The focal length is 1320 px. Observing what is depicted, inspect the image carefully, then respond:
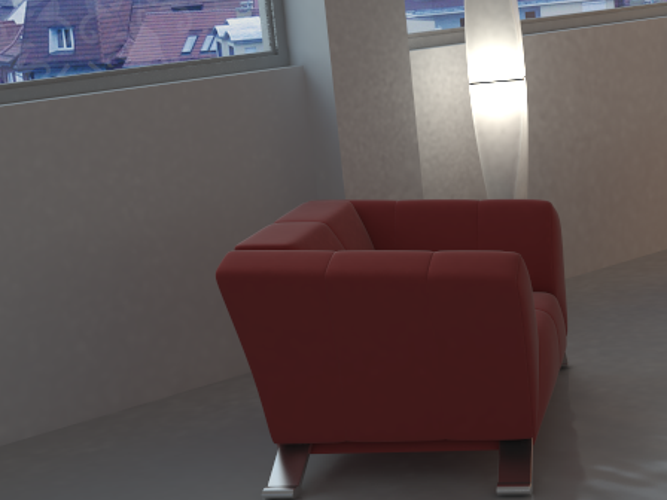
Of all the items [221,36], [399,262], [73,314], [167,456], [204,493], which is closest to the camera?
[399,262]

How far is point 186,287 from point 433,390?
1576 mm

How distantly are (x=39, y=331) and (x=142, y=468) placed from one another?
2.48ft

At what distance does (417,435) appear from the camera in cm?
397

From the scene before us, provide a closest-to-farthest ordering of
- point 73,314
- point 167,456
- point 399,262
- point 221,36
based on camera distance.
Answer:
point 399,262 < point 167,456 < point 73,314 < point 221,36

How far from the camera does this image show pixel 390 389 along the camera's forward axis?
13.0 ft

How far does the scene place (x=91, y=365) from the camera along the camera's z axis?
502cm

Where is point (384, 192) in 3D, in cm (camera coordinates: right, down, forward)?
(21, -24, 547)

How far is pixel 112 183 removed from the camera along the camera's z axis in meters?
5.00

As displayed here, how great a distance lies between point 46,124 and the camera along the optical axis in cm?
483

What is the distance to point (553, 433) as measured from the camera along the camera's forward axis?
4.29 m

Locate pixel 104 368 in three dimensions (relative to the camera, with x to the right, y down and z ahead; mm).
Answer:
(-854, 442, 5057)

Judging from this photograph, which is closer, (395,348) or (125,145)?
(395,348)

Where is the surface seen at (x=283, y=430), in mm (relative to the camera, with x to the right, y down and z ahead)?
(-149, 550, 4073)

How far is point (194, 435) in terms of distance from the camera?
4716mm

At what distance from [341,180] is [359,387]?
1.54m

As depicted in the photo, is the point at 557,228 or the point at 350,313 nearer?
the point at 350,313

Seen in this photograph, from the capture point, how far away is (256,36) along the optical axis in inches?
214

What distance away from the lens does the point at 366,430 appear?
4.00 metres

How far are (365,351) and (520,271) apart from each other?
52cm

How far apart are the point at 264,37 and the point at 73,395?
1.63 m

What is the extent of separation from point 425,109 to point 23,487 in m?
2.42
